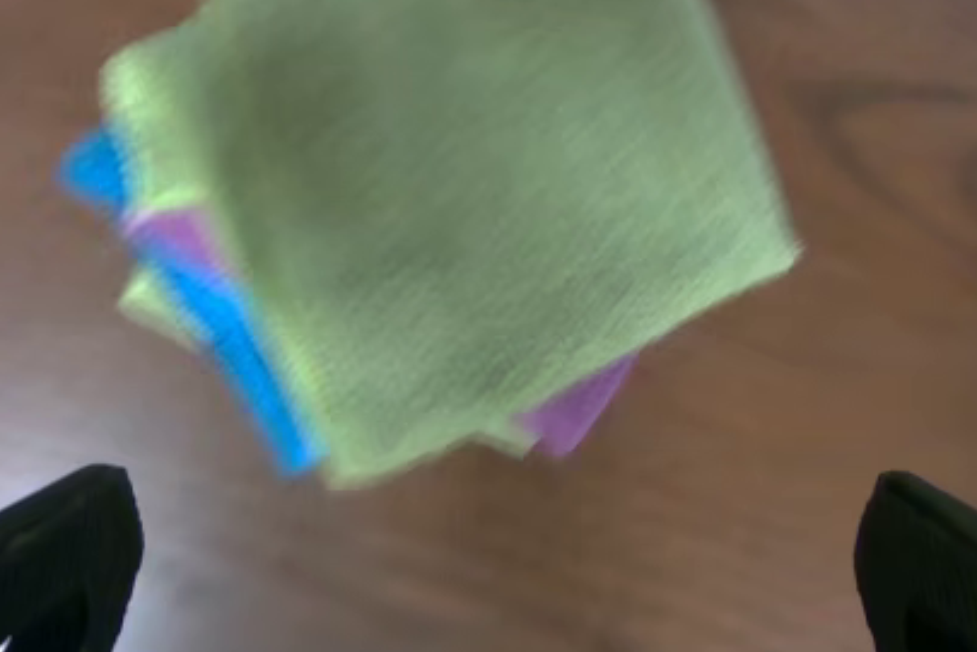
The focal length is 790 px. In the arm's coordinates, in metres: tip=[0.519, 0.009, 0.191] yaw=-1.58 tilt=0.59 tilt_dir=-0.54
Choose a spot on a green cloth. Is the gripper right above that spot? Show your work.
Green cloth: pixel (440, 109)
Spot straight below the gripper: (349, 383)
Gap right in the image ~ 0.021 m
Gap up in the image ~ 0.069 m
Image right, in the arm's axes = (cos(yaw), sin(yaw)) = (cos(-1.58), sin(-1.58)) = (-0.009, -1.000)
Image up, in the arm's axes = (-sin(yaw), cos(yaw)) = (1.000, -0.009)
Move = gap right * image right + gap up * image up = 0.021 * (-0.009, -1.000) + 0.069 * (1.000, -0.009) = (0.069, -0.022) m
Target = tip + move = (0.519, 0.009) + (0.069, -0.022) = (0.588, -0.013) m
Length of the move = sqrt(0.069**2 + (-0.022)**2) = 0.072 m
Lined up (within 0.02 m)? 0.072 >= 0.02, so no
